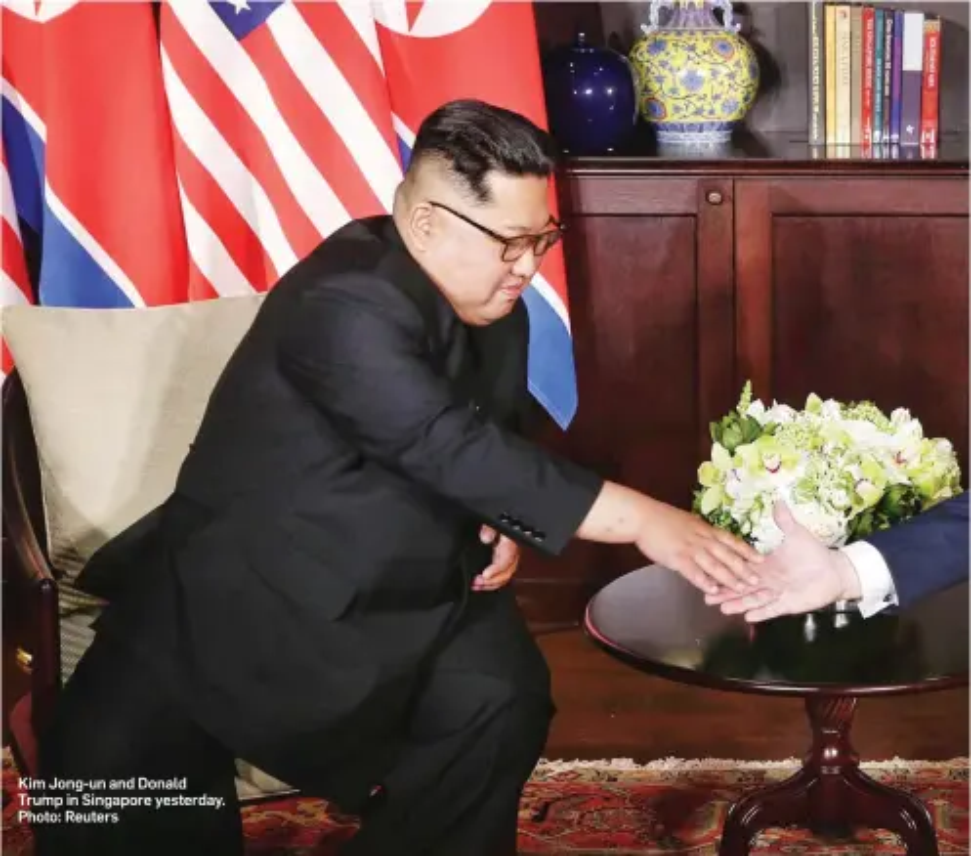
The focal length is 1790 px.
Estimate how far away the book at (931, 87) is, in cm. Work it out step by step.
Edges: (932, 17), (928, 157)
Actual size ≈ 34.4 cm
Apparent size = √((932 − 928)² + (157 − 17)²) = 140 px
Depth = focal length × actual size / apparent size = 1790 × 34.4 / 140 = 439.8 cm
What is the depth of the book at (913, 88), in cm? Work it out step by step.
Edges: (913, 11), (910, 147)
Actual size ≈ 33.3 cm
Apparent size = √((913 − 910)² + (147 − 11)²) = 136 px
Depth = focal length × actual size / apparent size = 1790 × 33.3 / 136 = 438.3 cm
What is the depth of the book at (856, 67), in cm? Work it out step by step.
Edges: (856, 4), (856, 147)
Actual size ≈ 35.2 cm
Apparent size = 147 − 4 = 143 px
Depth = focal length × actual size / apparent size = 1790 × 35.2 / 143 = 440.6 cm
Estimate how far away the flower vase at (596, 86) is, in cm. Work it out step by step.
Edges: (582, 32), (582, 154)
Actual size ≈ 29.4 cm
Apparent size = 154 − 32 = 122 px
Depth = focal length × actual size / apparent size = 1790 × 29.4 / 122 = 431.4 cm
